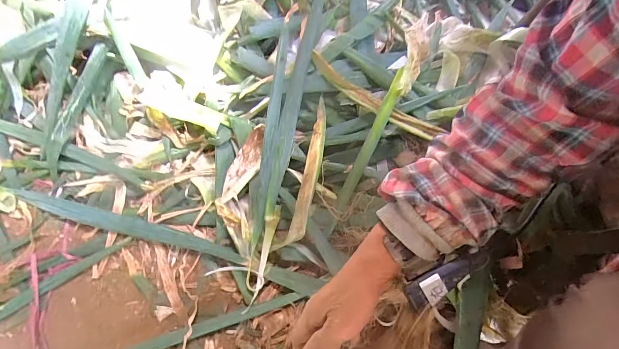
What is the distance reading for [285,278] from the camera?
1.890ft

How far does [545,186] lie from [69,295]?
0.769 m

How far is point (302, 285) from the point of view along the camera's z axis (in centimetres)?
56.3

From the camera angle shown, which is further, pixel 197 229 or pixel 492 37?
pixel 197 229

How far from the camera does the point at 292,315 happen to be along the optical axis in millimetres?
571

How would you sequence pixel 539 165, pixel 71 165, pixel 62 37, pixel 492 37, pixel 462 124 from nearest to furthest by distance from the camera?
1. pixel 539 165
2. pixel 462 124
3. pixel 492 37
4. pixel 62 37
5. pixel 71 165

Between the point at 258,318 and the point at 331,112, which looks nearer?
the point at 258,318

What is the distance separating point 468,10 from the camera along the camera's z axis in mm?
940

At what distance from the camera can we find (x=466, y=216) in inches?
11.15

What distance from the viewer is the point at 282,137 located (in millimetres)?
602

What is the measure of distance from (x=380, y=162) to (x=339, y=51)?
24.8cm

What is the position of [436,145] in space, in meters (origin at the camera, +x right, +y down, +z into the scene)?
(0.123, -0.028, 0.316)

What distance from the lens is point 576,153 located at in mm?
256

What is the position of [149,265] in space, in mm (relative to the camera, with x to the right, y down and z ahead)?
(-311, 176, 633)

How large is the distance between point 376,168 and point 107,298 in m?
0.552

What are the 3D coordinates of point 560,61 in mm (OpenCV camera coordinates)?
(180, -81, 235)

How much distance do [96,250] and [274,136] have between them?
0.425 metres

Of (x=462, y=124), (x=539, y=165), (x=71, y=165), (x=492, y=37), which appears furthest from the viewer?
(x=71, y=165)

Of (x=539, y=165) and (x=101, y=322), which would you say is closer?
(x=539, y=165)

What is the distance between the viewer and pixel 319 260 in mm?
594

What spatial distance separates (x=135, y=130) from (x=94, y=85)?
134 millimetres

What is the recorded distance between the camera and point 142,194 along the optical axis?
69.6 centimetres

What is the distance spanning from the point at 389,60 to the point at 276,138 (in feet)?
0.887
